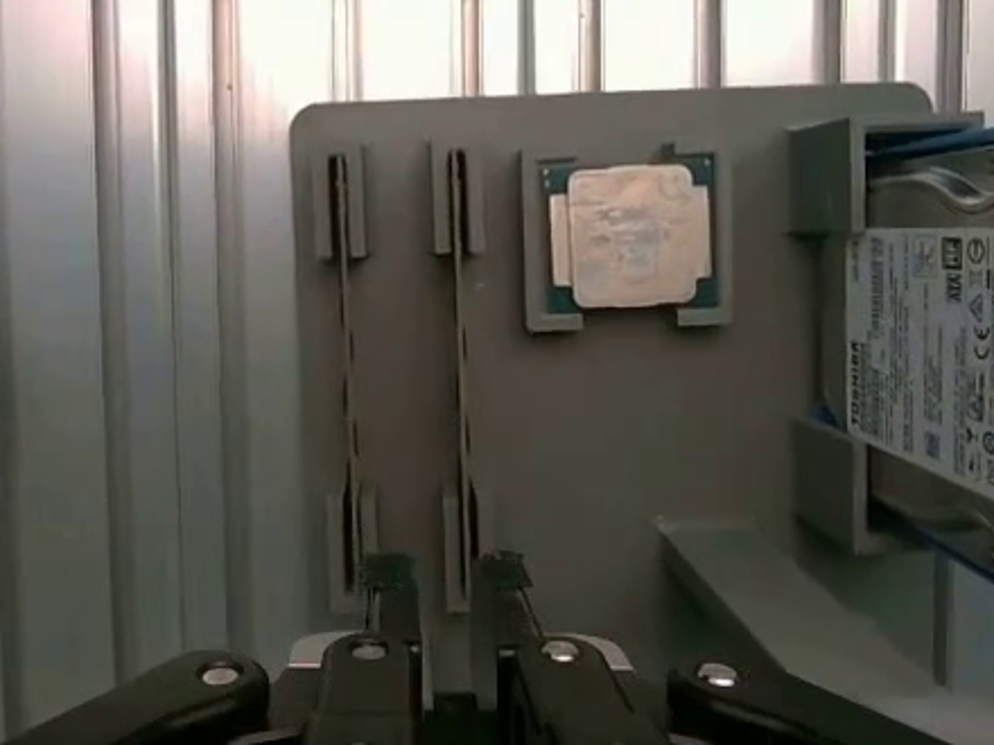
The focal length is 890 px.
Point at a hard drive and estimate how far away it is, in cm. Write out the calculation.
Pixel: (968, 305)
Edge pixels: (966, 132), (966, 563)
Apparent size = 563 - 132 = 431 px
True size: about 10.6 cm
Depth = focal length * true size / apparent size = 890 * 10.6 / 431 = 21.9 cm
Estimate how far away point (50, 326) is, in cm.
30.0
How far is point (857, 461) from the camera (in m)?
0.253
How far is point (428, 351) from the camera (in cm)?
29.0
